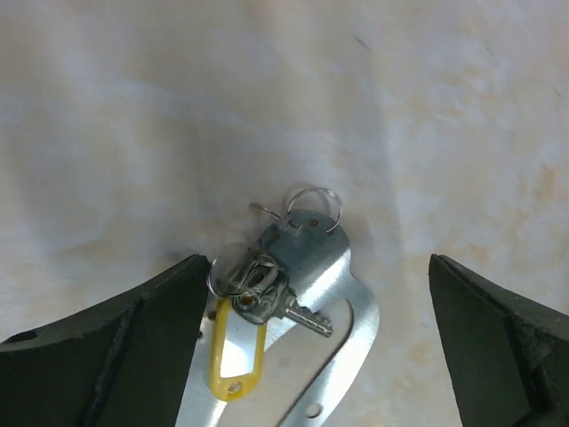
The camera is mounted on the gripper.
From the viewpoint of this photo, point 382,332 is 18 centimeters away.
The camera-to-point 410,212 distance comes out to 18 centimeters.
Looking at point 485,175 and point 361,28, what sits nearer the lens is point 361,28.
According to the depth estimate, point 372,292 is 18 centimeters from the camera.
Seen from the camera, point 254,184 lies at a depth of 16 centimeters.
